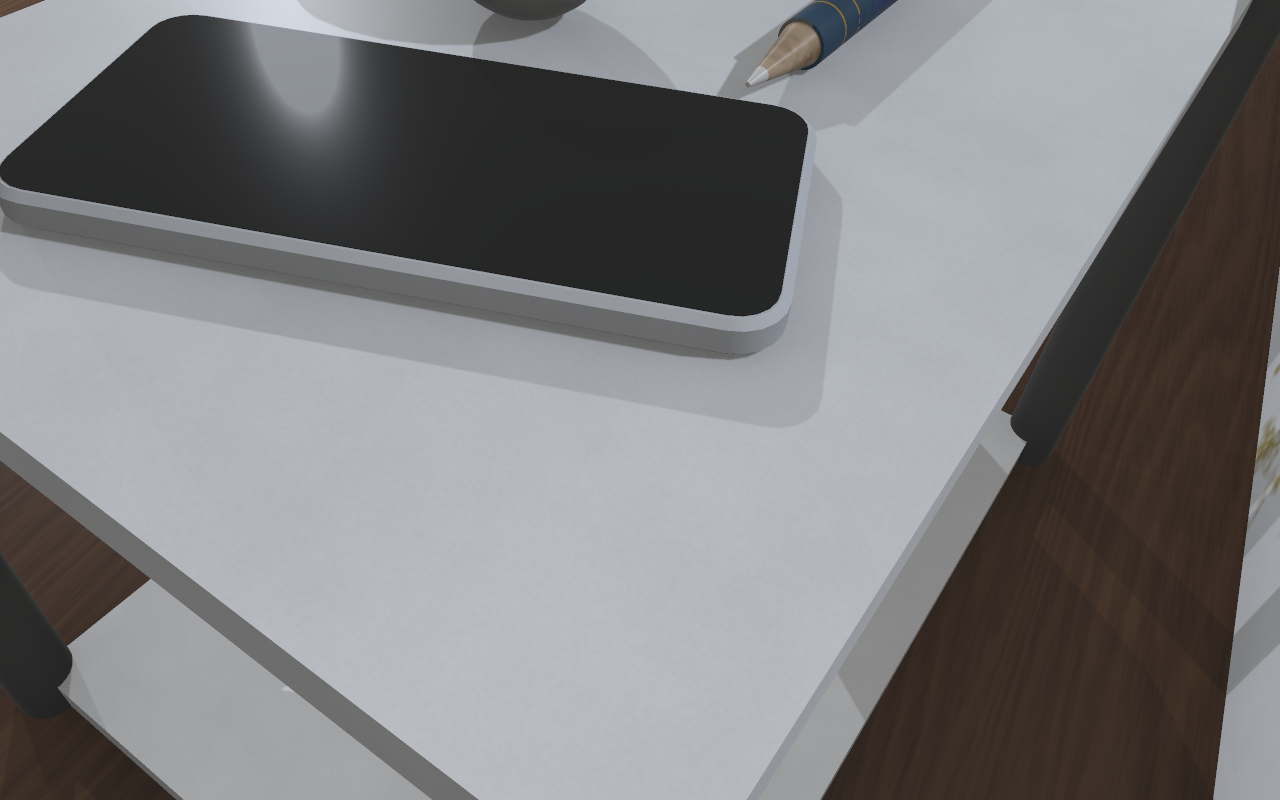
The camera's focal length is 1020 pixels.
How far does the point at column 397, row 465 sit from the phone at column 433, row 179?
Answer: approx. 60 mm
does the phone at column 433, row 179 sit closer to the lens than the point at column 1108, row 758 does
Answer: yes
What distance is the point at column 982, row 131 from the camera at?
Answer: approx. 221 mm
